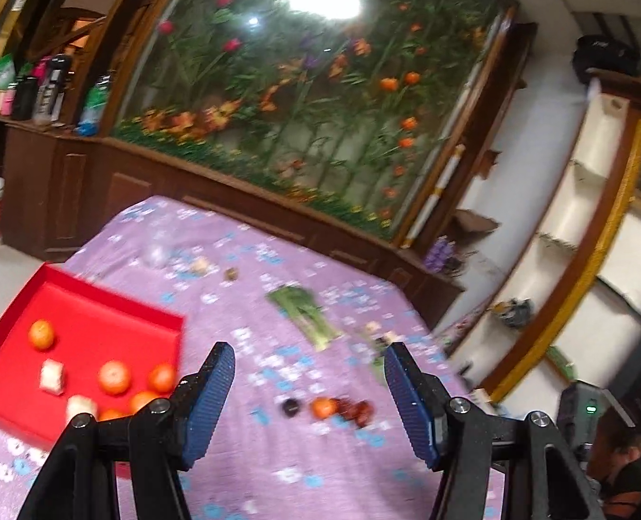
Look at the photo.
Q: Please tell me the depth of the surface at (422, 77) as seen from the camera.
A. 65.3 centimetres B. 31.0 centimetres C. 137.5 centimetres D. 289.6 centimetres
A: C.
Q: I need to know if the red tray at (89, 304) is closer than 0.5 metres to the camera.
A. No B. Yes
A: B.
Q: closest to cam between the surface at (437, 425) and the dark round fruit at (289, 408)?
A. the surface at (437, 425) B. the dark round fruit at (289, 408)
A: A.
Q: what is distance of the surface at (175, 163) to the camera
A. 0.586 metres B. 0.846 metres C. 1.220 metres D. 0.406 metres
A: C.
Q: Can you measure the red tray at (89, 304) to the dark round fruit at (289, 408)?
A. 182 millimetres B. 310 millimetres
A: B.
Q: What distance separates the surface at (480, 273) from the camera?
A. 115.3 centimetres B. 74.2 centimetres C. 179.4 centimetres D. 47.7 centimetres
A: C.
